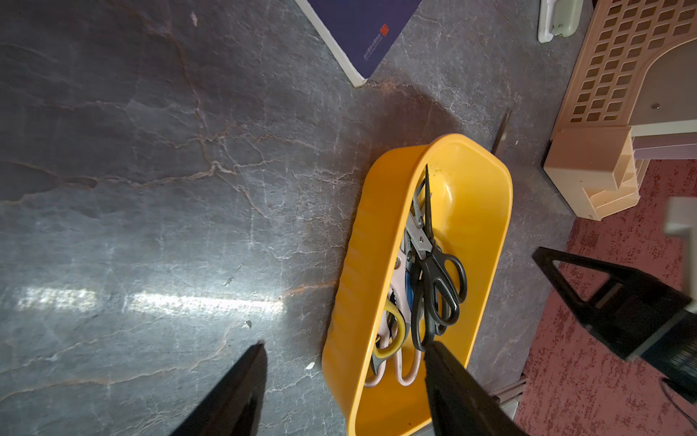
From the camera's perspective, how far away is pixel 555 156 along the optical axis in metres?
0.42

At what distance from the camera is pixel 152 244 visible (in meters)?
0.14

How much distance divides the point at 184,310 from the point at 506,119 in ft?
1.36

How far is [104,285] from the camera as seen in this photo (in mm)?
130

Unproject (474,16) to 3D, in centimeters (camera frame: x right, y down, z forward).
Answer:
(13.6, -19.7, 25.7)

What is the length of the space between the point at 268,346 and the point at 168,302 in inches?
3.21

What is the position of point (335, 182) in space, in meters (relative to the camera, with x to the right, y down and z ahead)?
(-0.009, -0.026, 0.200)

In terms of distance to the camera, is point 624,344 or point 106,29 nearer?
point 106,29

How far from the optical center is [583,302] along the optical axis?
239 mm

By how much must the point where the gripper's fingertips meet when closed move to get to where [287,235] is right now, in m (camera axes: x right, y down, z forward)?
(-0.044, -0.037, 0.090)

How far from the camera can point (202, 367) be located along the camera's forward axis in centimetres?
16.9

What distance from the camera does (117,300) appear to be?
0.443ft

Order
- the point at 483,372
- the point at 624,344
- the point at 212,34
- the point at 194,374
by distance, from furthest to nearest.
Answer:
the point at 483,372, the point at 624,344, the point at 194,374, the point at 212,34

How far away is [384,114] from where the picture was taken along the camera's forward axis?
215mm

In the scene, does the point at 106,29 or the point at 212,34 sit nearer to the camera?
the point at 106,29

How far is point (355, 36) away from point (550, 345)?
2.831 ft

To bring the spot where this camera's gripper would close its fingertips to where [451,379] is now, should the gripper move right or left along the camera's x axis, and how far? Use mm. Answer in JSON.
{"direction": "right", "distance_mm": 32}

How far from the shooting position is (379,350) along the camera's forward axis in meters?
0.22

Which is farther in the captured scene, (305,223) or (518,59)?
(518,59)

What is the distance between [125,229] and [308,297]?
13.0 cm

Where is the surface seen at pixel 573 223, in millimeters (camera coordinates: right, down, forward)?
(642, 20, 685)

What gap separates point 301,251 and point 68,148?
0.448 ft

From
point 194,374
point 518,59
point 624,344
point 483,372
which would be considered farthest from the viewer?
point 483,372

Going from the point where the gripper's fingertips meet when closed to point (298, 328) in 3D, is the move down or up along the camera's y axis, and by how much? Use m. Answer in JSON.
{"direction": "down", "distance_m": 0.039}

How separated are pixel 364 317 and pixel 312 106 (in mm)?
145

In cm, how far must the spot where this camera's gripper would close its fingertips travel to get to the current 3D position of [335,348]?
11.2

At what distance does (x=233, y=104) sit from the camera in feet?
0.49
